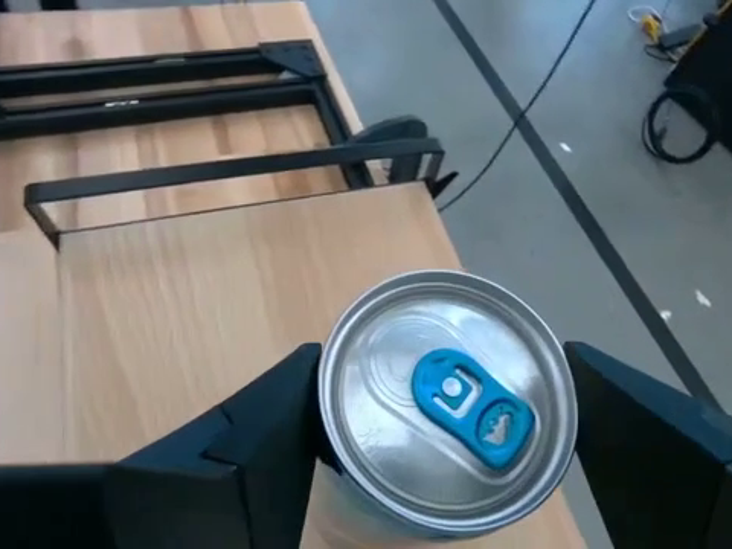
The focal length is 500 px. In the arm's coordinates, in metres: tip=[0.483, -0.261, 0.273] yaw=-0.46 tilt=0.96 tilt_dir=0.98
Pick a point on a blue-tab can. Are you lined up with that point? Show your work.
Blue-tab can: pixel (444, 400)
Where the gripper would land if it went straight down: (450, 361)
Error right in the image ~ -0.004 m
Error up in the image ~ -0.011 m
Image right, in the arm's axes = (cos(yaw), sin(yaw)) = (cos(-0.46), sin(-0.46)) = (0.896, -0.444)
Image up, in the arm's axes = (-sin(yaw), cos(yaw)) = (0.444, 0.896)
Move = error right * image right + error up * image up = -0.004 * (0.896, -0.444) + (-0.011) * (0.444, 0.896) = (-0.008, -0.008) m
Goal = tip + move = (0.483, -0.261) + (-0.008, -0.008) = (0.475, -0.269) m
Distance to move = sqrt((-0.008)**2 + (-0.008)**2) = 0.011 m
Lined up (within 0.02 m)? 0.011 < 0.02, so yes
